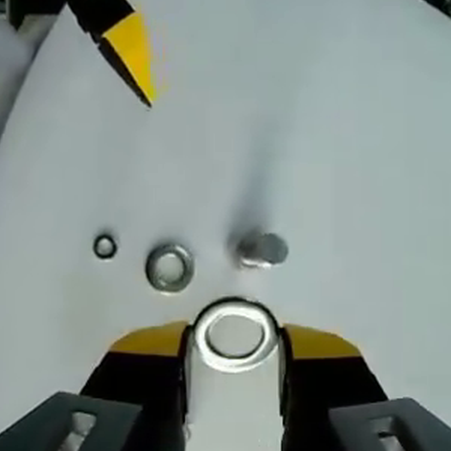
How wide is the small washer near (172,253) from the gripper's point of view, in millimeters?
34 millimeters
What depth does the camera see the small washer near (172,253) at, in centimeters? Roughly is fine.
22 centimeters
